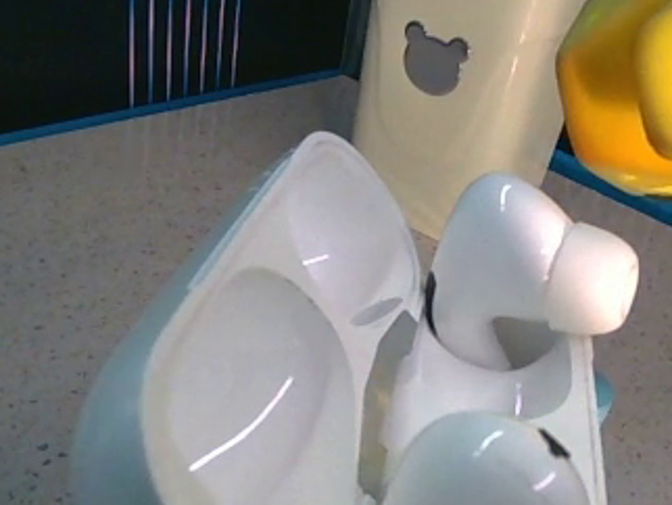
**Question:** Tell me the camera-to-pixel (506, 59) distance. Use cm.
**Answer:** 48.6 cm.

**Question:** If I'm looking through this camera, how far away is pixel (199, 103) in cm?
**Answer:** 73.0 cm.

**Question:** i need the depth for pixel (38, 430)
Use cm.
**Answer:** 35.9 cm.

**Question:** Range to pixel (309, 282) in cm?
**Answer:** 7.6 cm.

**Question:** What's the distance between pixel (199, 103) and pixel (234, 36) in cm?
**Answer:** 7.3 cm.

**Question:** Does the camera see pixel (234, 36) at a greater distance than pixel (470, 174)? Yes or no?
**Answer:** Yes.

